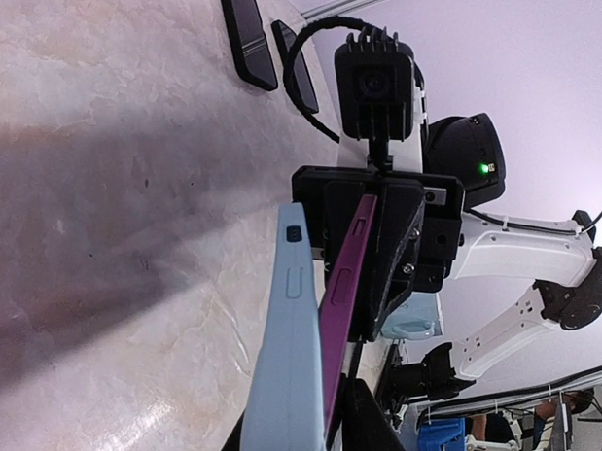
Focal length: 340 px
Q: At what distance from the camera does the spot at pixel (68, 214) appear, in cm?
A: 13.9 cm, roughly.
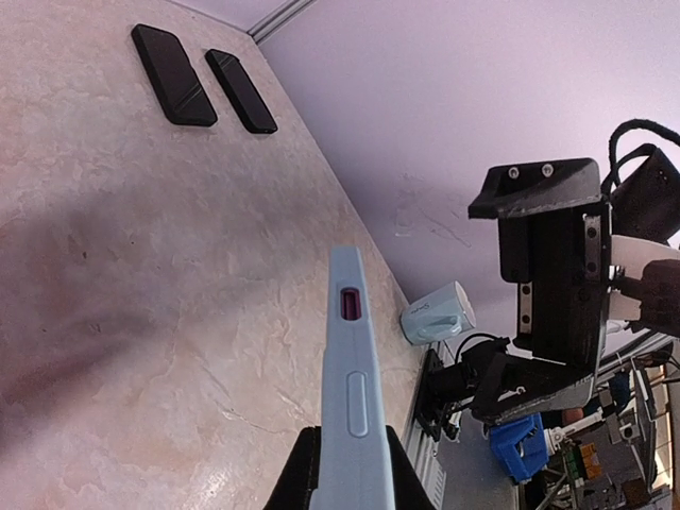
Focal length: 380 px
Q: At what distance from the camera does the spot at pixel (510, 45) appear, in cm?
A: 59.2 cm, roughly.
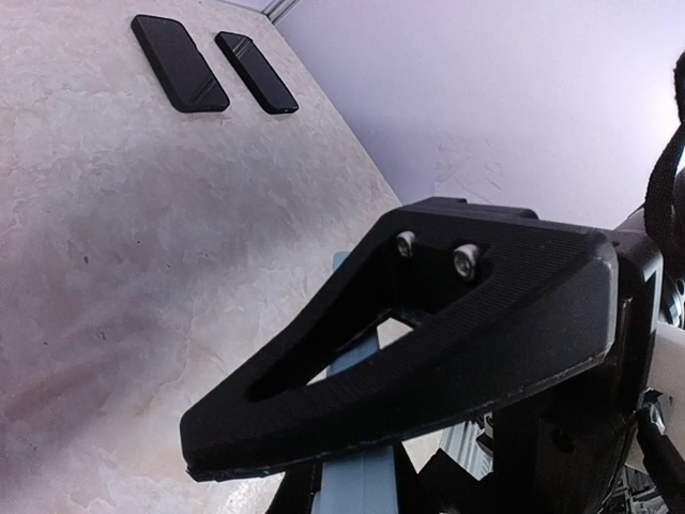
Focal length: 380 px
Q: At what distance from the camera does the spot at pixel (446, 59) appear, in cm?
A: 61.0 cm, roughly.
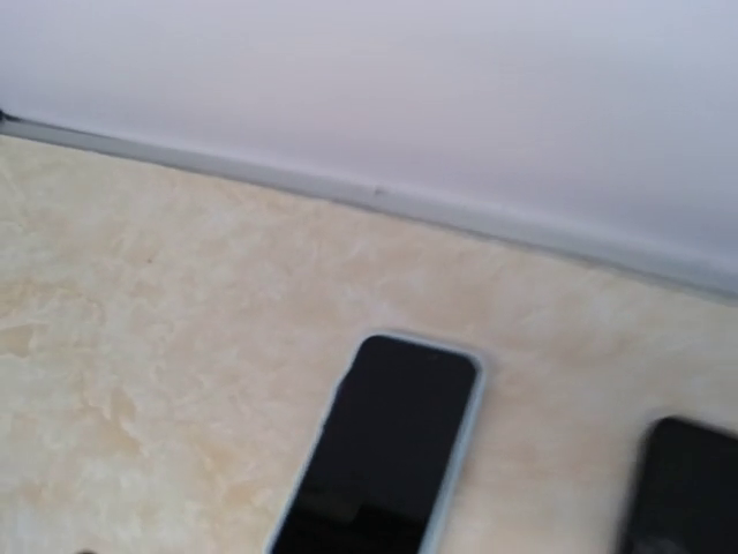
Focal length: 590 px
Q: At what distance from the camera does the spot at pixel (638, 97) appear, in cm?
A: 31.9 cm, roughly.
